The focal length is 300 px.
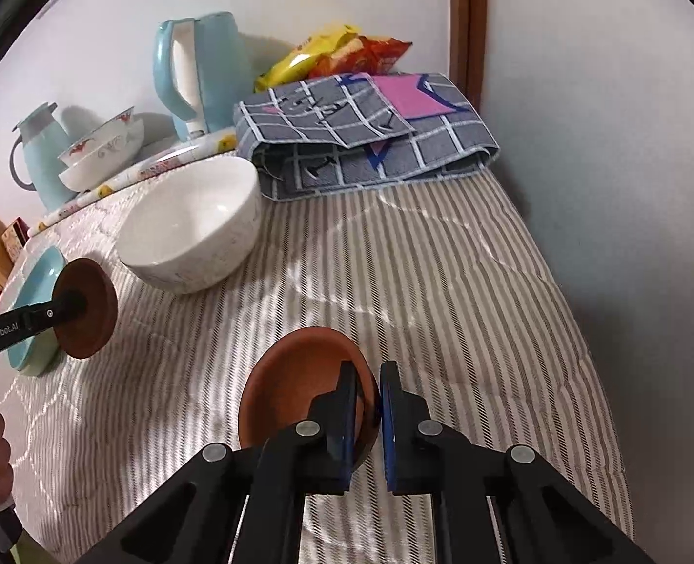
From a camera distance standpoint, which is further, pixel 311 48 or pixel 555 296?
pixel 311 48

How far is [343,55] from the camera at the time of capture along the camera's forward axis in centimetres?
29.1

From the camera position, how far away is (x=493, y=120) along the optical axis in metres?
0.437

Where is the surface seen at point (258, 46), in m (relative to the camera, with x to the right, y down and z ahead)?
(-0.168, -0.423, 0.400)

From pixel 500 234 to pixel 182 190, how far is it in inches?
10.95

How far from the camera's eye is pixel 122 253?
6.80 inches

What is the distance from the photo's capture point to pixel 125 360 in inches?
7.34

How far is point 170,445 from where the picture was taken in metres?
0.146

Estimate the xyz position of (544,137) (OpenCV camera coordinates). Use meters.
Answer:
(0.262, -0.200, 0.308)

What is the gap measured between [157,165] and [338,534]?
467 millimetres

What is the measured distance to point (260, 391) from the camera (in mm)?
117

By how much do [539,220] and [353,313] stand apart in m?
0.348

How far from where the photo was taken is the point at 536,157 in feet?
1.118

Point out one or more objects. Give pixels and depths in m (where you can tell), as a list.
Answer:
- white bowl (192,224): 0.242 m
- wall (631,204)

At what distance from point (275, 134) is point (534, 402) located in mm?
278

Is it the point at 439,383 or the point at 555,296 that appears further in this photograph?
the point at 555,296

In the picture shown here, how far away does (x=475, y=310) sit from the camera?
0.604 ft

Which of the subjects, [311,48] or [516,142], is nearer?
[311,48]
